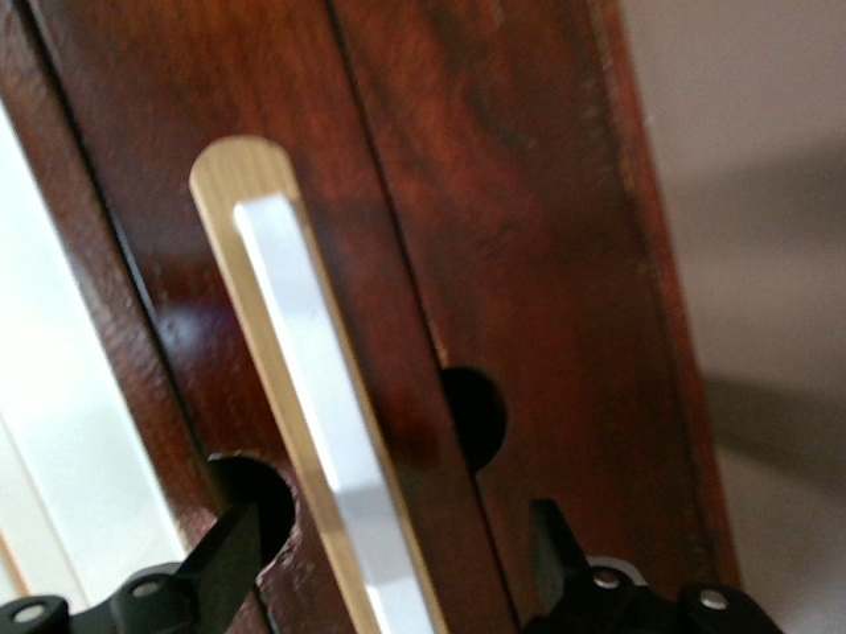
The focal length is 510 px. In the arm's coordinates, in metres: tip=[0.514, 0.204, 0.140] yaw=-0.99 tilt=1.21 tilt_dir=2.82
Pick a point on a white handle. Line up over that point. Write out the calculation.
White handle: at (324, 436)
Going straight down, the gripper lands at: (712, 342)
Offset right in the image ≈ -0.004 m
Offset up in the image ≈ 0.035 m (measured in the arm's xy plane; from this camera angle, the point appears below the landing spot)
Image right, in the arm's axes = (cos(yaw), sin(yaw)) = (cos(-0.99), sin(-0.99)) = (0.549, -0.836)
Image up, in the arm's axes = (-sin(yaw), cos(yaw)) = (0.836, 0.549)
Move = offset right * image right + offset up * image up = -0.004 * (0.549, -0.836) + 0.035 * (0.836, 0.549) = (0.027, 0.023) m
Target = tip + move = (0.514, 0.204) + (0.027, 0.023) = (0.541, 0.227) m
Length of the move = sqrt(0.027^2 + 0.023^2) = 0.035 m
Lined up before the move (within 0.02 m)? 0.035 >= 0.02, so no
